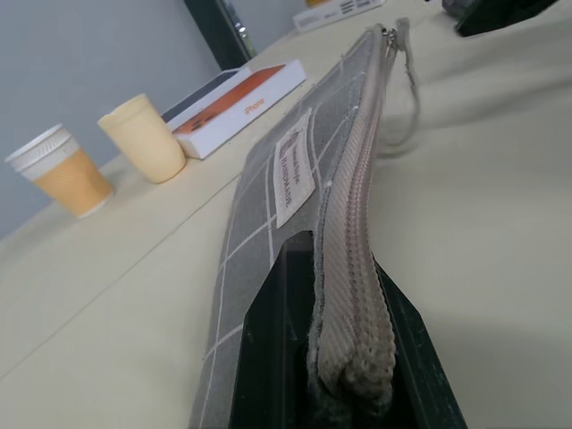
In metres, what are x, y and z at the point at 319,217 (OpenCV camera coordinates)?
(0.007, 0.000, 0.076)

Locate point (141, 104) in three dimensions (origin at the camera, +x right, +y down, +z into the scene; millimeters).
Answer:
(-150, -119, 371)

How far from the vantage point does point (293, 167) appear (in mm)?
141

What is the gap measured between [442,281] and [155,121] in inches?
13.34

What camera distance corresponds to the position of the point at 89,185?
41.1cm

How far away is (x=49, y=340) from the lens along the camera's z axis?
9.33 inches

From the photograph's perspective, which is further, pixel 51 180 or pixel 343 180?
pixel 51 180

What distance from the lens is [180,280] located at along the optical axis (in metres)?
0.222

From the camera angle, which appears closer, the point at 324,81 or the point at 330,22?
the point at 324,81

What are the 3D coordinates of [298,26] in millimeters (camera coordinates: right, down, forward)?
(26, -362, 666)

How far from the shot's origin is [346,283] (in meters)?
0.065

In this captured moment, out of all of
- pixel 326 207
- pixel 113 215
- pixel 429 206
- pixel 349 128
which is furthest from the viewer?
pixel 113 215

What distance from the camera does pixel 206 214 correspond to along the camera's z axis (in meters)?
0.278

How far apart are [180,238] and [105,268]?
0.072m

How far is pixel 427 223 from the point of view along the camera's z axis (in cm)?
15.2

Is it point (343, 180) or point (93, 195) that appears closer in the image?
point (343, 180)

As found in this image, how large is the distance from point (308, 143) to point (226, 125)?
0.884ft

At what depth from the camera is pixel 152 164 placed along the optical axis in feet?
1.238

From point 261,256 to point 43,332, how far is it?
8.35 inches

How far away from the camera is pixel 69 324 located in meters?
0.241

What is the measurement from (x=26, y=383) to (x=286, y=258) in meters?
0.225

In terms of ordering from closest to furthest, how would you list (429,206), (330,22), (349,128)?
1. (349,128)
2. (429,206)
3. (330,22)

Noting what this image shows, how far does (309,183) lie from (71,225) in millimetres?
396
